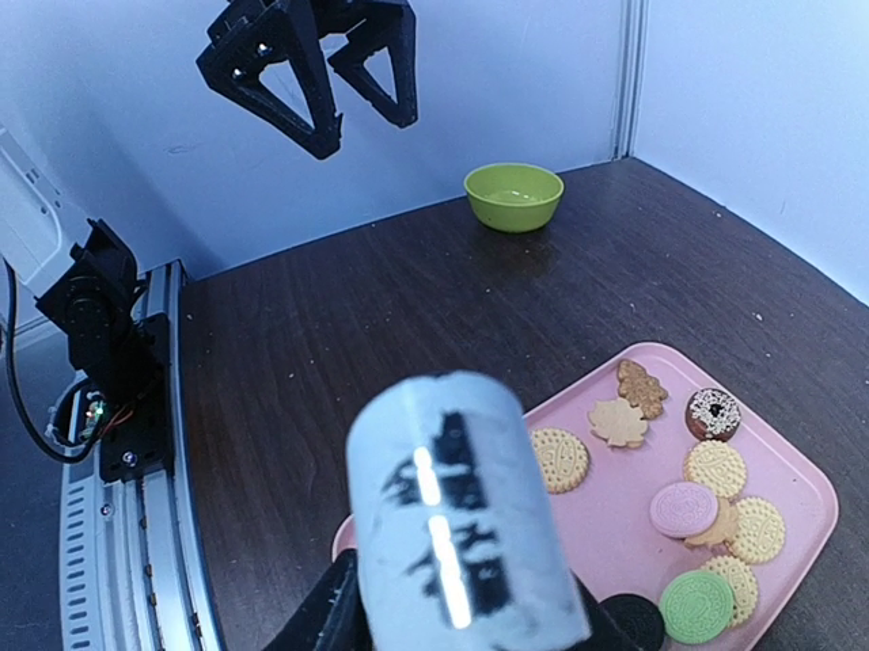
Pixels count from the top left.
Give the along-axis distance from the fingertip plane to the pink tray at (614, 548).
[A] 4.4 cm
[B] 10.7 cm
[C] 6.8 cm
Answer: [B] 10.7 cm
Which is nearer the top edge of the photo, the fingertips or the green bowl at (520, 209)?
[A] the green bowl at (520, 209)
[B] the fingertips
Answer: [A] the green bowl at (520, 209)
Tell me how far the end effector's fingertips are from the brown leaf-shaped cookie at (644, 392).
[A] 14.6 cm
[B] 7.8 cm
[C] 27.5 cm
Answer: [C] 27.5 cm
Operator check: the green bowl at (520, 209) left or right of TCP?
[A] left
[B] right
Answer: [B] right
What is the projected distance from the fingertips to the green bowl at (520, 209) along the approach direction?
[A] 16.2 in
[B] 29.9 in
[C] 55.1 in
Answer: [A] 16.2 in
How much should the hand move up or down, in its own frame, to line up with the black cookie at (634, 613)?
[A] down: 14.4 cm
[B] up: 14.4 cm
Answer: [A] down: 14.4 cm
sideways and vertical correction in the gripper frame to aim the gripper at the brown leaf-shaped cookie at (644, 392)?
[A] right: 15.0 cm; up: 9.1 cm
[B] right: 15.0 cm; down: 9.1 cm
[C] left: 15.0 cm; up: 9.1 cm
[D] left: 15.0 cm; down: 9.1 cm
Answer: [B] right: 15.0 cm; down: 9.1 cm
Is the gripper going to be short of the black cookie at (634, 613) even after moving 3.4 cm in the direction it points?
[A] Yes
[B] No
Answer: [A] Yes
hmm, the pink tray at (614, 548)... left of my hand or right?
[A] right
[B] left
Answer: [A] right
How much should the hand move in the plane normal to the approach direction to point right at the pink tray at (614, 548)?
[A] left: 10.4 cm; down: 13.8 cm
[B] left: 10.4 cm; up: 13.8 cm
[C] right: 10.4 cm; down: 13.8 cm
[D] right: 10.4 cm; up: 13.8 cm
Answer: [C] right: 10.4 cm; down: 13.8 cm
